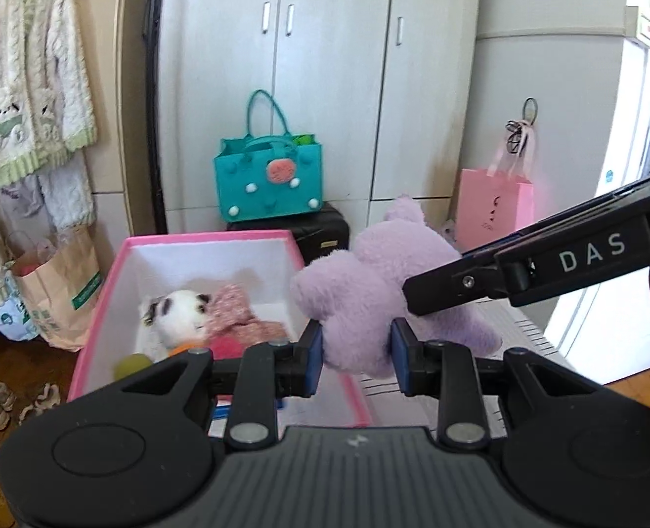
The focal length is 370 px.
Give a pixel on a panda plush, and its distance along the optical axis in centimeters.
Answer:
(175,314), 35.3 centimeters

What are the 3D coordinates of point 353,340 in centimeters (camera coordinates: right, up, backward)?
(1.1, -3.0, -14.2)

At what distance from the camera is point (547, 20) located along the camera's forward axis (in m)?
0.721

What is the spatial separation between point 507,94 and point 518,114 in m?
0.097

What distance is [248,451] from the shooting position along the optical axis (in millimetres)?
58

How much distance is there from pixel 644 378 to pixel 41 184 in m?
2.447

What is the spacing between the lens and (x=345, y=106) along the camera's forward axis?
1.081m

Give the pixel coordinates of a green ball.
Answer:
(130,366)

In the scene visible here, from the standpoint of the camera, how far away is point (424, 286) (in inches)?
5.72

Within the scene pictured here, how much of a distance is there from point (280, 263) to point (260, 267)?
2.6 centimetres

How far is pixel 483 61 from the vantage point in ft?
3.555

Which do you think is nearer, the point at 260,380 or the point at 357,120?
the point at 260,380

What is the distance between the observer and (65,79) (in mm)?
767

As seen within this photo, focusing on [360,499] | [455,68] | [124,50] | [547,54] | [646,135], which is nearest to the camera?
[360,499]

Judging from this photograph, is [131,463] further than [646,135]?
No

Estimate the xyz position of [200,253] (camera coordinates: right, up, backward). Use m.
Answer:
(-0.149, 0.012, -0.425)

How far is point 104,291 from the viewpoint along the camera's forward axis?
0.301 metres

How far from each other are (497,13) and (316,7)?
0.625 metres

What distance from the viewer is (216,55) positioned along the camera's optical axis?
0.908 metres
